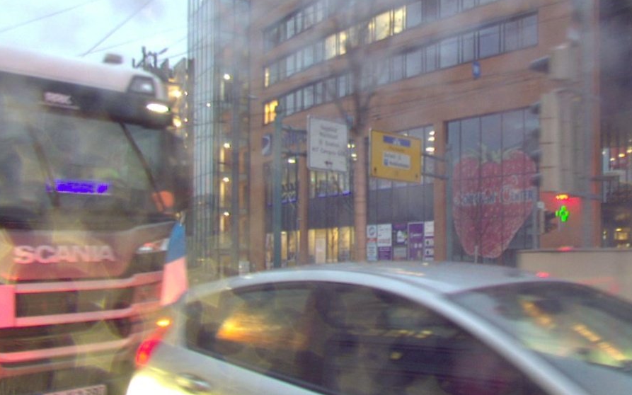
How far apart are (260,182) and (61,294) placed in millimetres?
58759

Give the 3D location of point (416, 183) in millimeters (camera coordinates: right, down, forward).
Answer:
(4784, -627, 33396)

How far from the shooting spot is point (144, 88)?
19.4 ft

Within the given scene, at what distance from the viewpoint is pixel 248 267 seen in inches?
132

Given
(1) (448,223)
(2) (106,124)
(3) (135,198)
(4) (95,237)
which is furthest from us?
(1) (448,223)

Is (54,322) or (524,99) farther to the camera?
(524,99)

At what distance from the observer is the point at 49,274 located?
5141 millimetres

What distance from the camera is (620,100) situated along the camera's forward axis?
39.3 meters

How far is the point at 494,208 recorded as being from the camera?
41.5 meters

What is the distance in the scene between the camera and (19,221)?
16.4 ft

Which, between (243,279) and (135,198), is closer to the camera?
(243,279)

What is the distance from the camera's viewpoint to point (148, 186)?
581 centimetres

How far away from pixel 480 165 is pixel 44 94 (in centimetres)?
3909

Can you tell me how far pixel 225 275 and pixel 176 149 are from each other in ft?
11.4

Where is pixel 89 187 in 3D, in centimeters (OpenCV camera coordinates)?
(-202, -8, 648)

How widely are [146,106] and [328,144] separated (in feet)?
77.5

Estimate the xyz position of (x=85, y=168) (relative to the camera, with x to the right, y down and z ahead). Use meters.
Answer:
(-2.07, -0.25, 6.55)

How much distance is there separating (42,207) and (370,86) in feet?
11.0

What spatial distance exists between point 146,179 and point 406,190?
26.6 metres

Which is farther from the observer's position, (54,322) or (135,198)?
(135,198)

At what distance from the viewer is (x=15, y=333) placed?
493 centimetres

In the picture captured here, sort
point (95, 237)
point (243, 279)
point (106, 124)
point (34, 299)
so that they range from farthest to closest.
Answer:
point (106, 124) > point (95, 237) > point (34, 299) > point (243, 279)

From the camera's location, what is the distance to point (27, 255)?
492 cm
